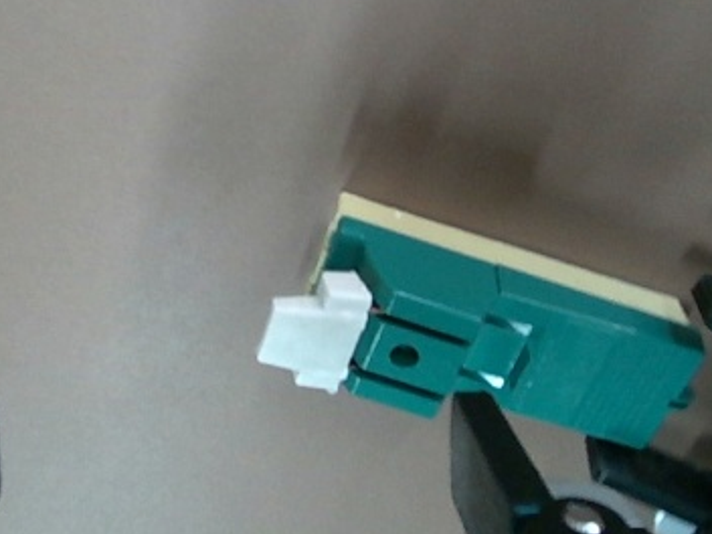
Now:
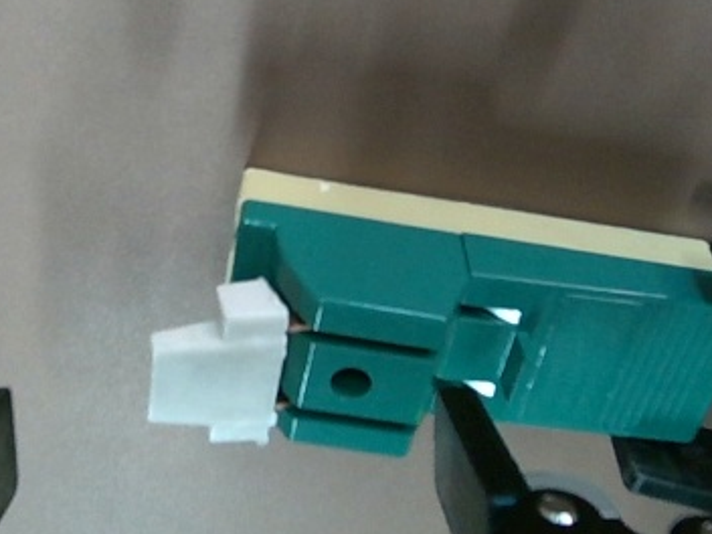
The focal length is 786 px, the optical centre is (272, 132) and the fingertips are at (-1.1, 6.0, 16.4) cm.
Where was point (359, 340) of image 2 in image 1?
[416, 326]
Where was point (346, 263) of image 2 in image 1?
[413, 271]
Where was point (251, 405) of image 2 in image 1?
[331, 362]
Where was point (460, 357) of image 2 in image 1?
[482, 352]
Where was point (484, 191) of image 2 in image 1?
[516, 235]
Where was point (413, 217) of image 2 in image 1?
[462, 247]
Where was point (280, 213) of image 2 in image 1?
[367, 228]
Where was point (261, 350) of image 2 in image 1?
[349, 322]
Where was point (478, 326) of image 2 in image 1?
[499, 333]
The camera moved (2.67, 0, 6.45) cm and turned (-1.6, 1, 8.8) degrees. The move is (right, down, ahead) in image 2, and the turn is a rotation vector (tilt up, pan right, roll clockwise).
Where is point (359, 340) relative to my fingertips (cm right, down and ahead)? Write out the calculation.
In image 1: (416, 326)
Lens distortion: small
Corrected for the turn = (416, 326) rotated by (1.6, -1, -8.8) degrees = (427, 279)
Disparity in x = 427 - 359 = 68 px
Pixels from centre = 427 - 272 = 155 px
Depth = (focal length · move right - pixels from centre · move ahead) / disparity = (786 · 2.67 - 155 · 6.45) / 68 = (2098.62 - 999.75) / 68 = 1098.87 / 68 = 16.2 cm
Right of the camera = (x - centre x) · depth / focal length = (359 - 272) · 16.2 / 786 = 1.8 cm
Down from the camera = (y - centre y) · depth / focal length = (340 - 132) · 16.2 / 786 = 4.3 cm
Offset = (right, down, depth) - fingertips = (1.8, 4.3, 16.2) - (-1.1, 6.0, 16.4) = (2.9, -1.7, -0.2) cm
Is that point where the fingertips would close? maybe
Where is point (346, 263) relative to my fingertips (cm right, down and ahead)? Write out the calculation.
In image 1: (413, 271)
Lens distortion: small
Corrected for the turn = (413, 271) rotated by (1.6, -1, -8.8) degrees = (416, 226)
Disparity in x = 416 - 346 = 70 px
Pixels from centre = 416 - 272 = 144 px
Depth = (focal length · move right - pixels from centre · move ahead) / disparity = (786 · 2.67 - 144 · 6.45) / 70 = (2098.62 - 928.8) / 70 = 1169.82 / 70 = 16.7 cm
Right of the camera = (x - centre x) · depth / focal length = (346 - 272) · 16.7 / 786 = 1.6 cm
Down from the camera = (y - centre y) · depth / focal length = (263 - 132) · 16.7 / 786 = 2.8 cm
Offset = (right, down, depth) - fingertips = (1.6, 2.8, 16.7) - (-1.1, 6.0, 16.4) = (2.7, -3.2, 0.3) cm
Is that point where the fingertips would close? no
